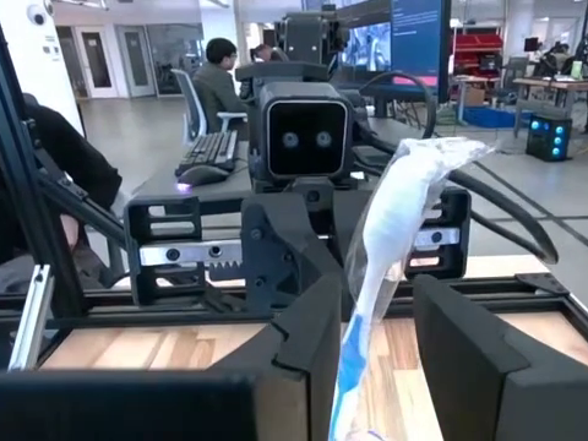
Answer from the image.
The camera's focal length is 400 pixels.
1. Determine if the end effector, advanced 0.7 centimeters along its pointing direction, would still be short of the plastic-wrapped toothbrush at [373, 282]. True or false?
true
